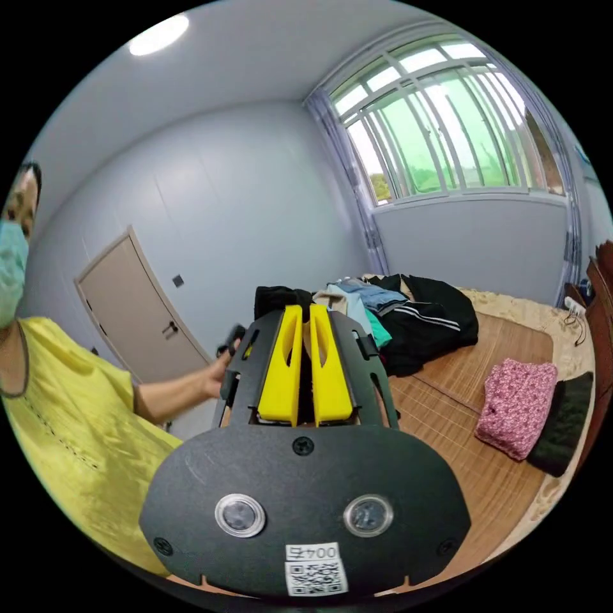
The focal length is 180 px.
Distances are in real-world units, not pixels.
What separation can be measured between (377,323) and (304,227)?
2.065m

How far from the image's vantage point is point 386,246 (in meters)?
2.803

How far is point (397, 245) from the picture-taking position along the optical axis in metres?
2.587

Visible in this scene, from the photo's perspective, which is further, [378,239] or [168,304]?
[378,239]

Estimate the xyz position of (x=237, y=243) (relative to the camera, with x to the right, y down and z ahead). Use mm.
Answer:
(-963, -914, 2205)

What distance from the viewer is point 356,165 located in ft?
7.321

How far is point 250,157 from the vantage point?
1.890 m

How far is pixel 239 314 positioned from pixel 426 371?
7.673ft

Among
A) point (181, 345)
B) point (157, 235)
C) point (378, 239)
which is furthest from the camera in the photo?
point (378, 239)

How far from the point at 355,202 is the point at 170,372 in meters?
4.068

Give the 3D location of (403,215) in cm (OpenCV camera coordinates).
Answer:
(141.6, -140.9, 218.8)

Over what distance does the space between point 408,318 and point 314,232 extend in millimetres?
2131

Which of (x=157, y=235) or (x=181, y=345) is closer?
(x=157, y=235)

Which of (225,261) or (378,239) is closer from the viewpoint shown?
(225,261)

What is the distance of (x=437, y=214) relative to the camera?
1.741 m

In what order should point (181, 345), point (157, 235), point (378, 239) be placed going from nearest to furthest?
point (157, 235) < point (181, 345) < point (378, 239)

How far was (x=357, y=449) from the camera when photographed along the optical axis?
0.044 metres

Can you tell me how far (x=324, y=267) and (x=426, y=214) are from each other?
1761mm

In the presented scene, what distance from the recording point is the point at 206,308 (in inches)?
87.84

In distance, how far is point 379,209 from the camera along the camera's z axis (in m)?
2.509

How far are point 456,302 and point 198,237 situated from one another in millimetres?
2882

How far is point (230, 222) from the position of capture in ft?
6.848

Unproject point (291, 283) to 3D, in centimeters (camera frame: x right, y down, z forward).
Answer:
(-24.6, -40.2, 259.7)
